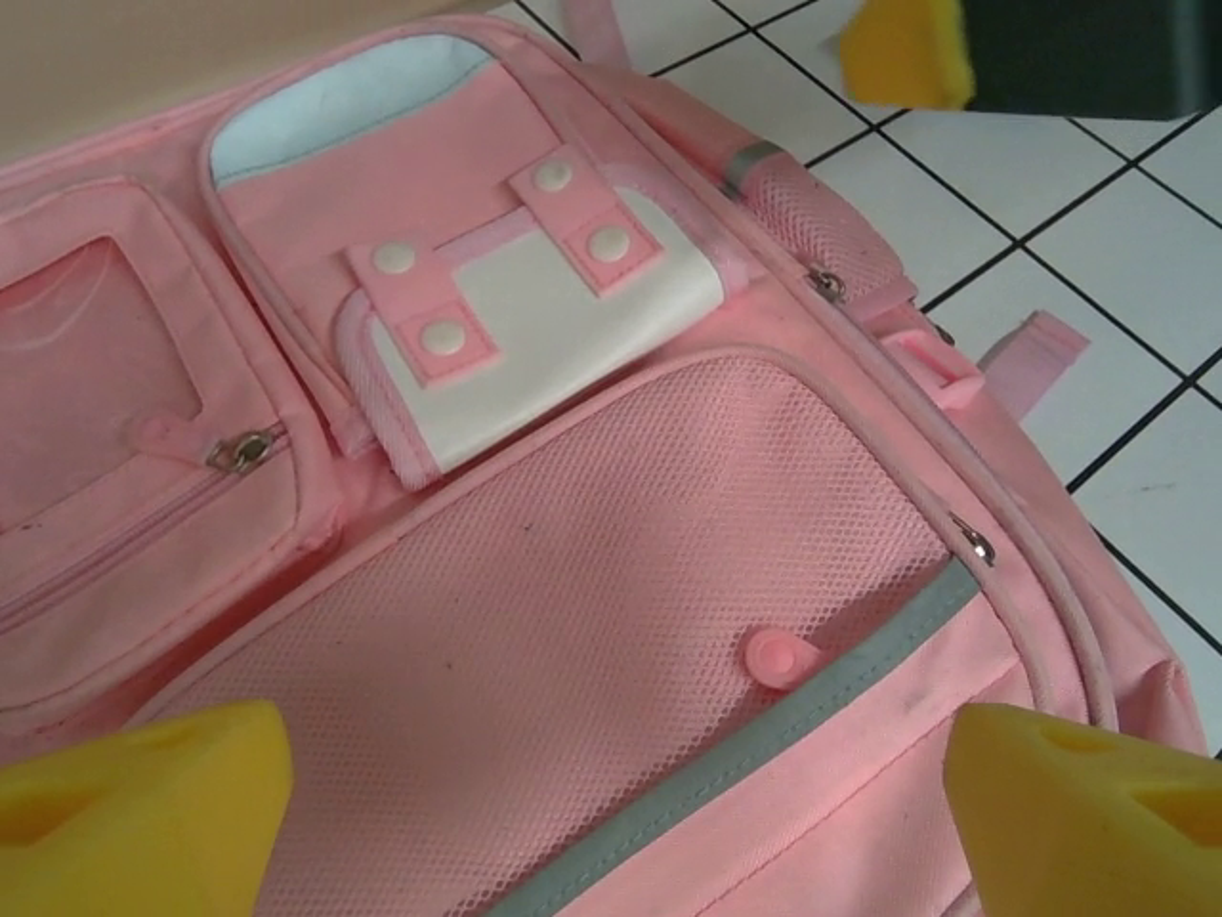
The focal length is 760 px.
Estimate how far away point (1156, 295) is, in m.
0.365
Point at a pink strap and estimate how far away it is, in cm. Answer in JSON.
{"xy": [1024, 363], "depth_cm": 34.3}
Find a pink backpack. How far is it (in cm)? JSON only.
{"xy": [468, 409], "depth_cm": 21.0}
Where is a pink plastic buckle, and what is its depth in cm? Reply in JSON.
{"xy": [948, 377], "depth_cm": 24.7}
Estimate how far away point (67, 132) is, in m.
0.367
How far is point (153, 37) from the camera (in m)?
0.364
